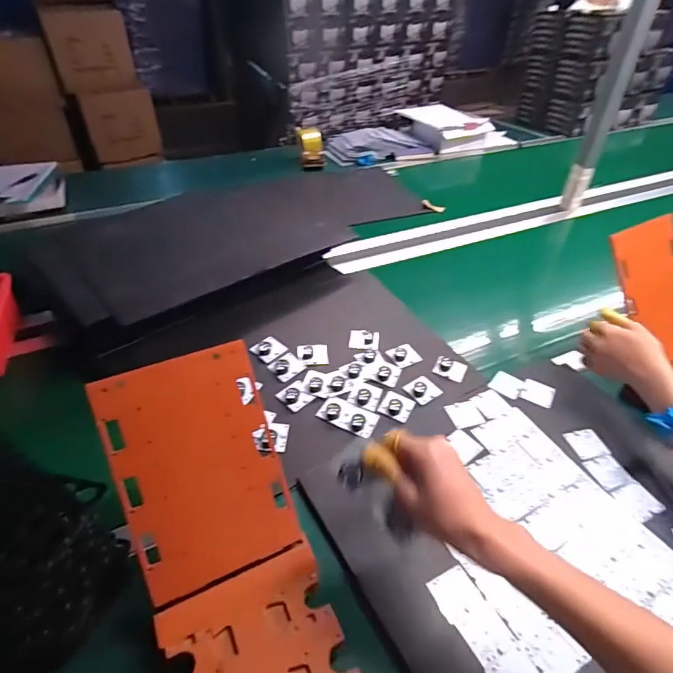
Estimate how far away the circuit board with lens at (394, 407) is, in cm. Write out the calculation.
Opposite edges: (382, 399), (410, 413)
True span ≈ 5.0 cm
Apparent span = √((410 - 382)² + (413 - 399)²) = 31 px
Focal length ≈ 440 px
Depth = focal length × true span / apparent span = 440 × 5.0 / 31 = 71.0 cm
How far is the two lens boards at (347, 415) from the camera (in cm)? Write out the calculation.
Opposite edges: (322, 405), (374, 428)
True span ≈ 8.8 cm
Apparent span = √((374 - 322)² + (428 - 405)²) = 57 px
Depth = focal length × true span / apparent span = 440 × 8.8 / 57 = 67.9 cm
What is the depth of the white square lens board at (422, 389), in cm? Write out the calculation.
Opposite edges: (413, 380), (433, 400)
True span ≈ 4.6 cm
Apparent span = √((433 - 413)² + (400 - 380)²) = 28 px
Depth = focal length × true span / apparent span = 440 × 4.6 / 28 = 72.3 cm
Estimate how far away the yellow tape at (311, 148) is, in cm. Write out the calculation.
Opposite edges: (308, 128), (314, 169)
True span ≈ 14.0 cm
Apparent span = √((314 - 308)² + (169 - 128)²) = 41 px
Depth = focal length × true span / apparent span = 440 × 14.0 / 41 = 150.2 cm
